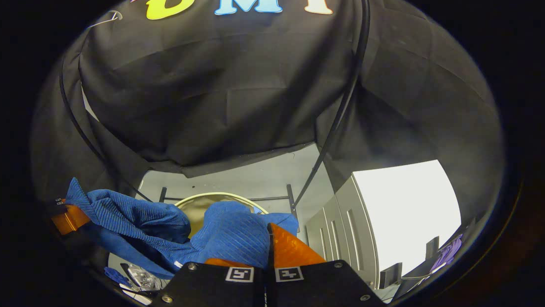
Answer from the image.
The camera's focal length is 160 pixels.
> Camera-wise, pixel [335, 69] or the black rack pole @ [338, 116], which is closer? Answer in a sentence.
Checking pixel [335, 69] against the black rack pole @ [338, 116], the one with less depth is the black rack pole @ [338, 116].
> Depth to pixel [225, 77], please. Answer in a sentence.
Judging by eye, pixel [225, 77] is 644 mm from the camera.
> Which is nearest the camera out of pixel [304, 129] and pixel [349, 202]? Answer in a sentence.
Of the two, pixel [304, 129] and pixel [349, 202], the one nearest the camera is pixel [349, 202].
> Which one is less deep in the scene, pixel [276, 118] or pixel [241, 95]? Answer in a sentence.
From the camera's viewpoint, the closer of pixel [276, 118] and pixel [241, 95] is pixel [241, 95].
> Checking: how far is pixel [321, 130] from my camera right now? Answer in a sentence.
Pixel [321, 130] is at a depth of 1105 mm.
